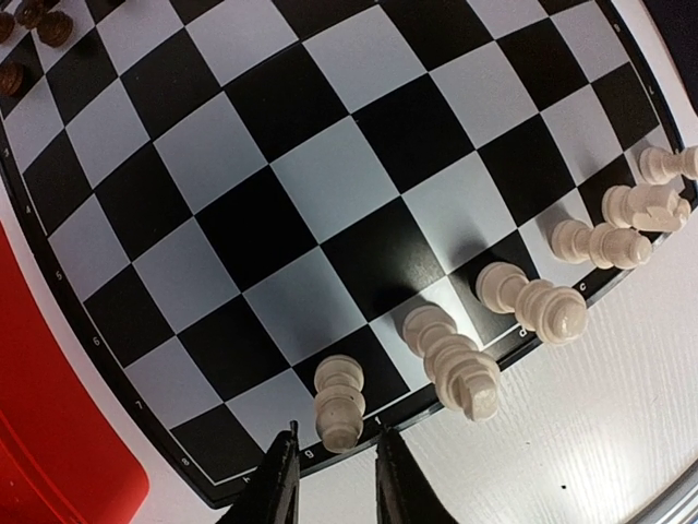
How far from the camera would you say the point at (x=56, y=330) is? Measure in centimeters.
It's about 14.3 cm away.
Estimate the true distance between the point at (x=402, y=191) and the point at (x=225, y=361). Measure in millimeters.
Looks like 87 mm.
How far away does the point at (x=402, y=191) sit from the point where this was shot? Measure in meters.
The depth is 0.120 m.
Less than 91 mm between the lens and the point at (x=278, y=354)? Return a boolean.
False
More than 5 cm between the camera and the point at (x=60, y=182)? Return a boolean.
True
